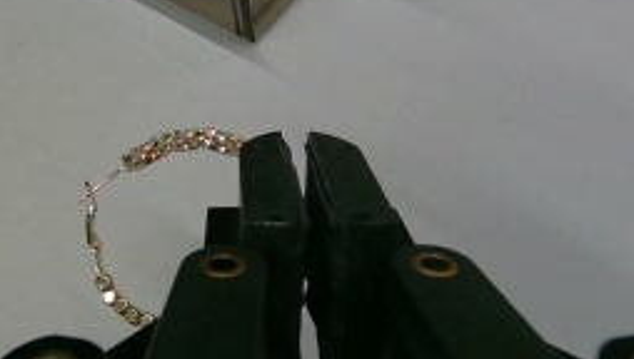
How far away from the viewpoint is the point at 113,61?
0.655 ft

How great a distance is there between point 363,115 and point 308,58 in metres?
0.03

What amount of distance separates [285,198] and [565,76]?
0.15 metres

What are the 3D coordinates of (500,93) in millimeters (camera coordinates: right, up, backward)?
(63, 30, -195)

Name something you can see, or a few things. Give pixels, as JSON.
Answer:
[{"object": "gold hoop earring", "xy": [133, 205]}]

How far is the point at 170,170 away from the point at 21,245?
53 mm

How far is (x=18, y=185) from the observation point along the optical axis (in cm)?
17.4

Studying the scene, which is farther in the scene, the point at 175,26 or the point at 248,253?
the point at 175,26

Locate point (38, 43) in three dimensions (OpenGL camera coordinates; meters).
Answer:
(-0.112, 0.055, -0.203)

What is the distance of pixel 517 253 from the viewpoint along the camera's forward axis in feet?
0.55

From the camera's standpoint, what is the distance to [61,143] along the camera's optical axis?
0.18m

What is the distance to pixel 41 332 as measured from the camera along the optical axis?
0.500ft

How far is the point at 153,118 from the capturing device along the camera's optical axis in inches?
7.40

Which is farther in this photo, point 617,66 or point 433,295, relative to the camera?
point 617,66

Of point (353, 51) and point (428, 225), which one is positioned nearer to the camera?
point (428, 225)

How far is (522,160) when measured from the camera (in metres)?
0.18

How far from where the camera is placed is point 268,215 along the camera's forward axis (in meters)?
0.08
